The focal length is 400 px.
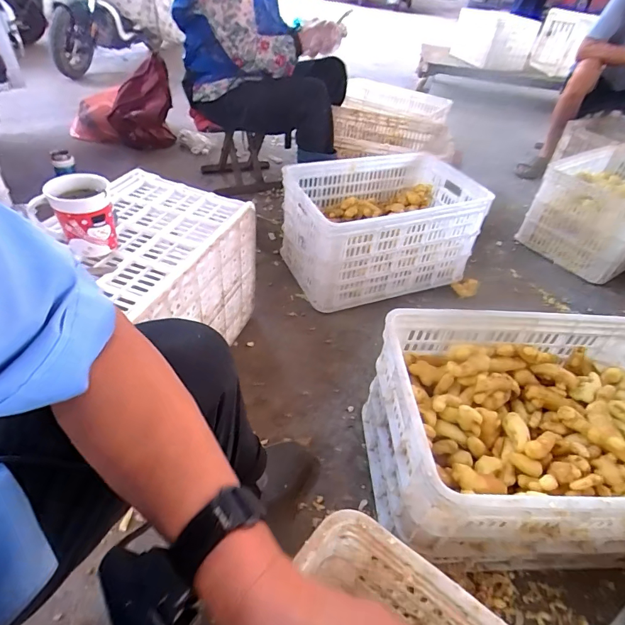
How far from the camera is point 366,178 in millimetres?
1308

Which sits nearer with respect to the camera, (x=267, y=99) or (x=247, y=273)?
(x=247, y=273)

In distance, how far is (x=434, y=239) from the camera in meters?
1.120

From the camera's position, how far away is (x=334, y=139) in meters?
1.384

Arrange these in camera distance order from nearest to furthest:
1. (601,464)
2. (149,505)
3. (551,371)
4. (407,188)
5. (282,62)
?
1. (149,505)
2. (601,464)
3. (551,371)
4. (282,62)
5. (407,188)

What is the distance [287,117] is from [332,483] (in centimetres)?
111.8

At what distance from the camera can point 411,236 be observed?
1076 mm

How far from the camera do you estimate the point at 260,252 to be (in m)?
1.341

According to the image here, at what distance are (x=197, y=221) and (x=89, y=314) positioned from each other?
574 mm

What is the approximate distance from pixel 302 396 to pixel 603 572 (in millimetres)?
631

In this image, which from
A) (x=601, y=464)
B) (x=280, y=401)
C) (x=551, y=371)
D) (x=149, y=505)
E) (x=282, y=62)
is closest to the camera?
(x=149, y=505)

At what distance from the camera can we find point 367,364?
39.41 inches

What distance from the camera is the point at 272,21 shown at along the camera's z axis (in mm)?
1308

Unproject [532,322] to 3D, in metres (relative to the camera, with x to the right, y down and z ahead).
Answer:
(0.423, 0.019, 0.773)

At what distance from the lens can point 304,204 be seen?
1.071 m

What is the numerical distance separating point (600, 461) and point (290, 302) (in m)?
0.789

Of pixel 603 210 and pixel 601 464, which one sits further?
pixel 603 210

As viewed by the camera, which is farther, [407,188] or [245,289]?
[407,188]

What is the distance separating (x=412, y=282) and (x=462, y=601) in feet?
2.984

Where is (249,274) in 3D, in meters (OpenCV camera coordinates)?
(-0.155, -0.094, 0.988)

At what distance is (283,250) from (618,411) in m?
0.940

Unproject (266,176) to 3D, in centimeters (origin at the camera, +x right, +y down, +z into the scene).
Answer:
(-19.7, -58.0, 171.3)

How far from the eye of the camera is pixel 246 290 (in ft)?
3.287
